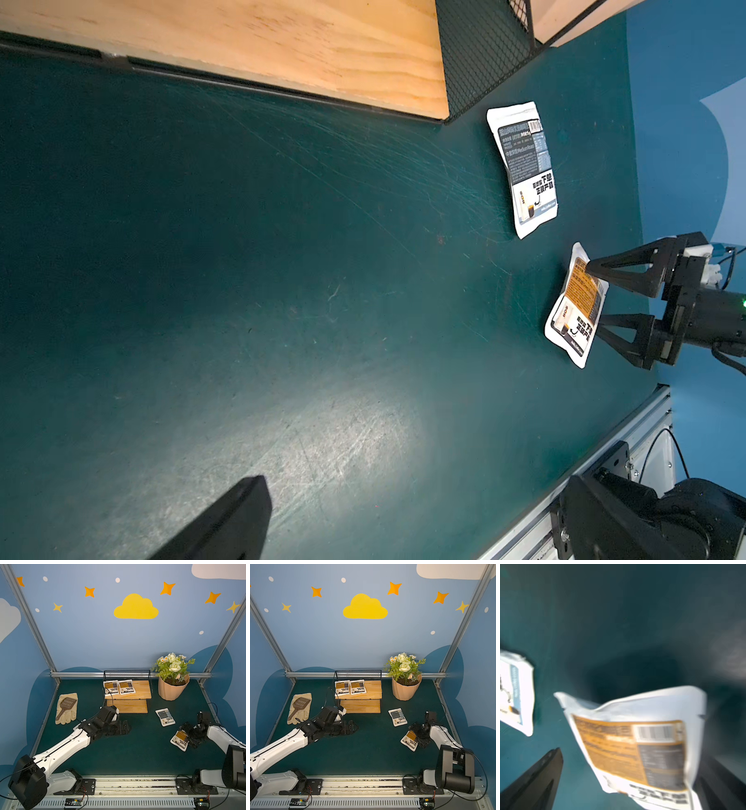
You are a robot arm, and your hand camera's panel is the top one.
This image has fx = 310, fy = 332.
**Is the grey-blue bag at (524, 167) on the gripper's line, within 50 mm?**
No.

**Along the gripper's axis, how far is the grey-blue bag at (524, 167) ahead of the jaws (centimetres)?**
28.9 cm.

